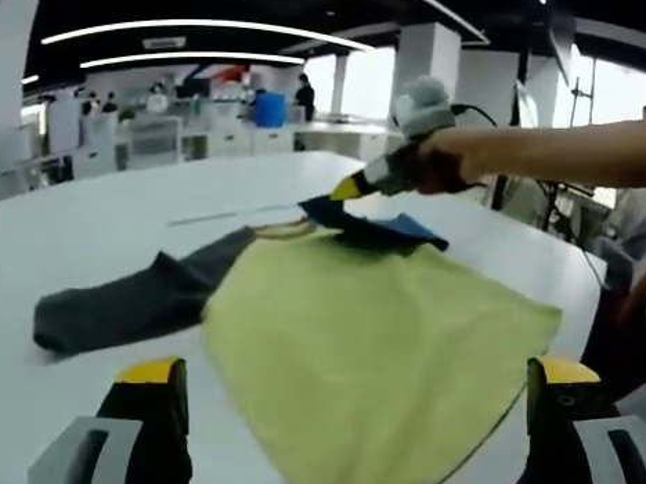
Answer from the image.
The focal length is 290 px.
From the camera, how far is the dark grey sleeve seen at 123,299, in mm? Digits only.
282
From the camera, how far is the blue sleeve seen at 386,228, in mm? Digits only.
446
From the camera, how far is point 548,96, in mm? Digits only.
3219
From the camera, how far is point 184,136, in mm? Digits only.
2054
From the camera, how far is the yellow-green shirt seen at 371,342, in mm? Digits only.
265
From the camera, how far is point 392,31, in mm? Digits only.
4204
